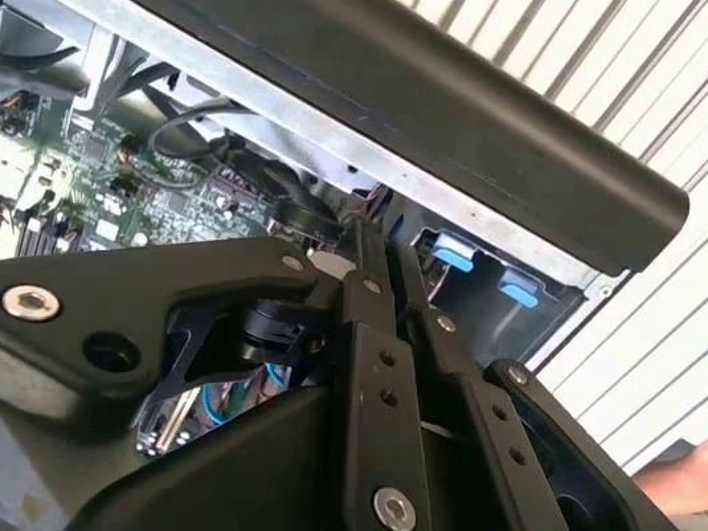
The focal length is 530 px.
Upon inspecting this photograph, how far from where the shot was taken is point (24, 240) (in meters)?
0.365

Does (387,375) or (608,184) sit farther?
(608,184)

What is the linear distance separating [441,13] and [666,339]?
11.75 inches

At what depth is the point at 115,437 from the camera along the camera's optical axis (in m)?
0.069

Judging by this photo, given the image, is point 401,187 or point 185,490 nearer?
point 185,490

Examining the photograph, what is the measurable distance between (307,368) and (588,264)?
0.124 meters

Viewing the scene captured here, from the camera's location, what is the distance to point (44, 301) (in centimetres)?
7.1

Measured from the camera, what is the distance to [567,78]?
0.316 metres

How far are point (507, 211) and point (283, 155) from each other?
0.379 ft

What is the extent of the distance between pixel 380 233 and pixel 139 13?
0.098 meters

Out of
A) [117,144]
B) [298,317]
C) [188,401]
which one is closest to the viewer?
[298,317]

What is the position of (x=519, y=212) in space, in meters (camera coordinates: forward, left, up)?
(0.180, -0.057, 0.018)

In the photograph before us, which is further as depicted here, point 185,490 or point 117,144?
point 117,144

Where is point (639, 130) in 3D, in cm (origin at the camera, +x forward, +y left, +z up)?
(32.6, -18.0, 8.5)

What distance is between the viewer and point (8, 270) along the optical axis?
73mm

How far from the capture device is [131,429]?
0.072 metres

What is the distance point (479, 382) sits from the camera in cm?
10.3

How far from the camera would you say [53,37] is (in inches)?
10.04

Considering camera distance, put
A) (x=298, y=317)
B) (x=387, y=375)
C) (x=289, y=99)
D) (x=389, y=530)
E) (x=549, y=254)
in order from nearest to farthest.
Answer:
1. (x=389, y=530)
2. (x=387, y=375)
3. (x=298, y=317)
4. (x=289, y=99)
5. (x=549, y=254)

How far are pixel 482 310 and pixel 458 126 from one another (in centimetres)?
13.1

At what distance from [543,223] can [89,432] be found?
156 mm

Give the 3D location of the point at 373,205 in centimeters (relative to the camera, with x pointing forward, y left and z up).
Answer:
(26.4, -1.0, 3.0)

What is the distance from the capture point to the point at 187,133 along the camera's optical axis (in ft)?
1.090
